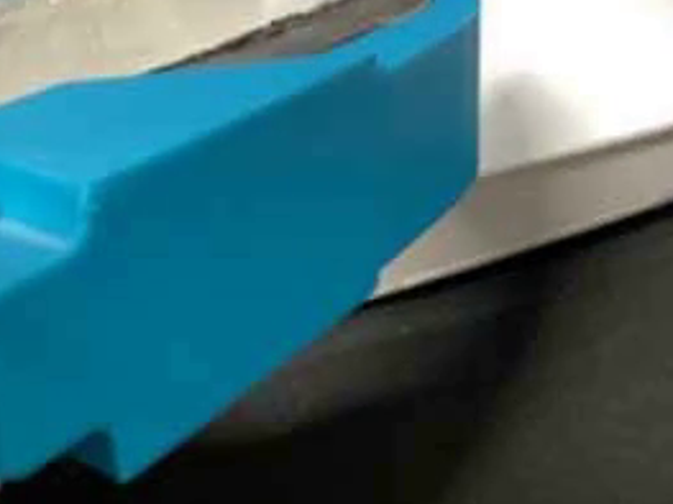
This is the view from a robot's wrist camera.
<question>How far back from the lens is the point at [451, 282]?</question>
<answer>21.5cm</answer>
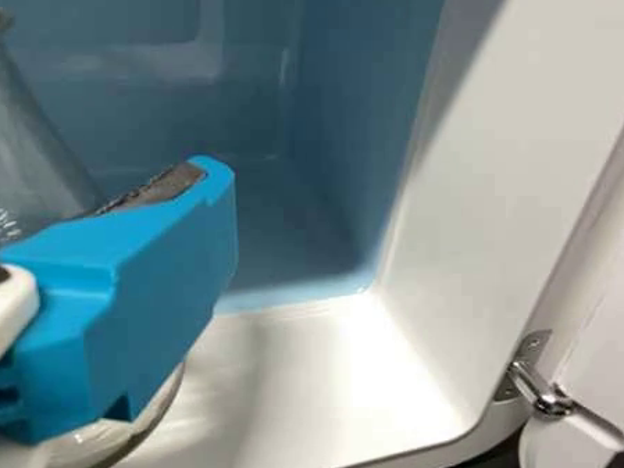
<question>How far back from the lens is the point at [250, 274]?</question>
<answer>27.8cm</answer>
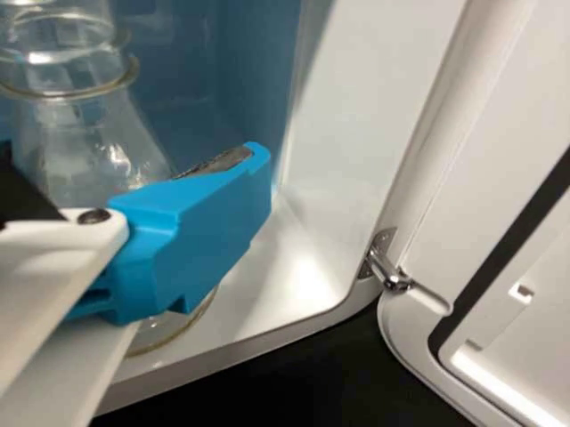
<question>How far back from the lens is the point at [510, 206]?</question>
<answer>12.6cm</answer>
